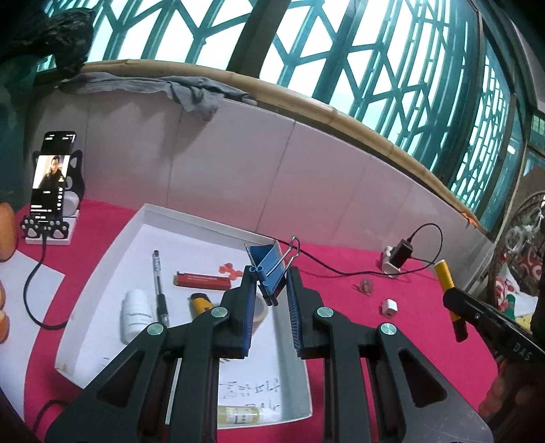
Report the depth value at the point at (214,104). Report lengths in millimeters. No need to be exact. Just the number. 284
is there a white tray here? Yes
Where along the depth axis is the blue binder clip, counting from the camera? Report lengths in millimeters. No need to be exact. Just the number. 106
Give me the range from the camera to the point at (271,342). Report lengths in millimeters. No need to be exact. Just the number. 242
